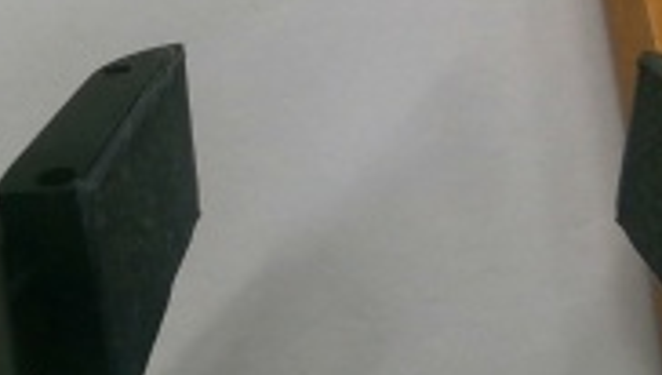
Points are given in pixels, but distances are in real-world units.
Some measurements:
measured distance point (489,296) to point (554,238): 1.7 cm
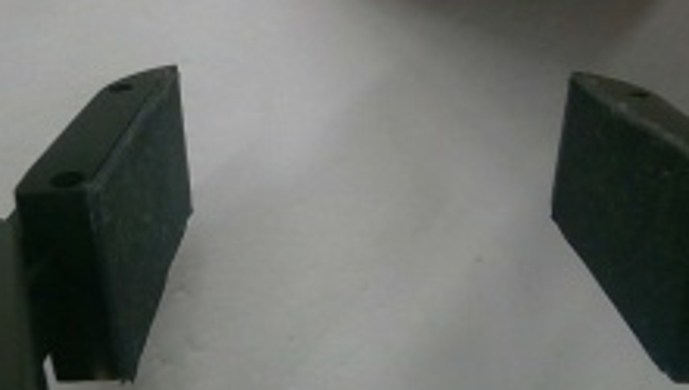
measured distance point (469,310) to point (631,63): 8.1 cm
